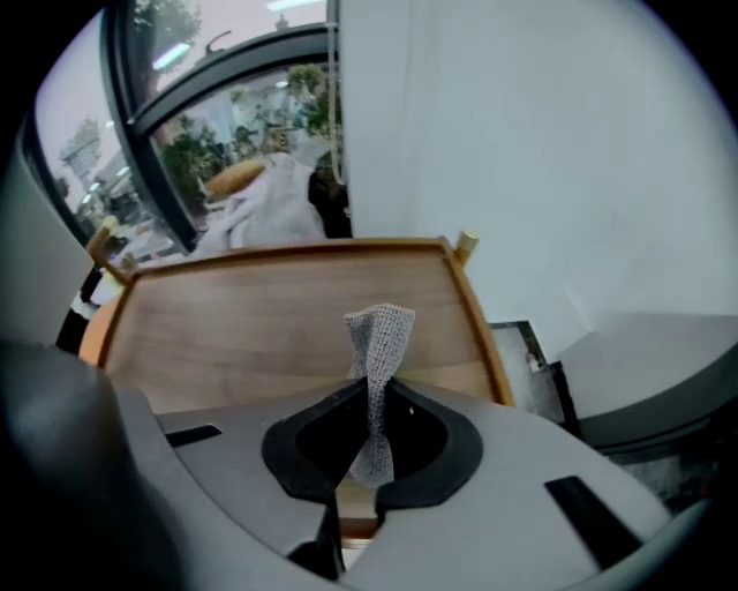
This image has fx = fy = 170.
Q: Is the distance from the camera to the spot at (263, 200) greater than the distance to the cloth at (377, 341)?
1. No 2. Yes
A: 2
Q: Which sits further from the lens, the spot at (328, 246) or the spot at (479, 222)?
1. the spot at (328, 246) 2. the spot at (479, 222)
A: 2
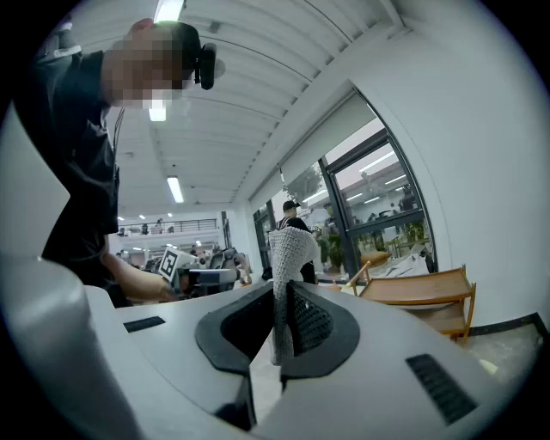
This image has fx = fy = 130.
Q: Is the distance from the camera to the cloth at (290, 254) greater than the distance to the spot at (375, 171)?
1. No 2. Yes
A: 1
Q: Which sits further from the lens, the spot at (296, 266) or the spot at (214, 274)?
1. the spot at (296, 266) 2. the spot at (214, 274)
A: 2
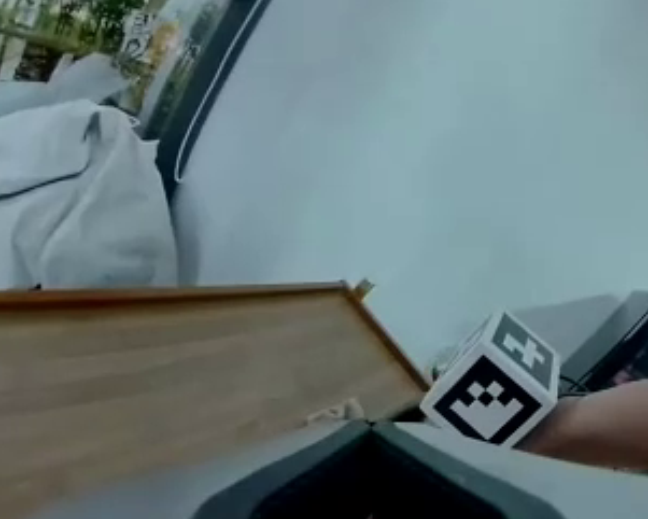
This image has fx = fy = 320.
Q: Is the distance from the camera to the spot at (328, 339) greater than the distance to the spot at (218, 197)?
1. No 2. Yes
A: 1
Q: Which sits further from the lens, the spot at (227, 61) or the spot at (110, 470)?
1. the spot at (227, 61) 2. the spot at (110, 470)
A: 1
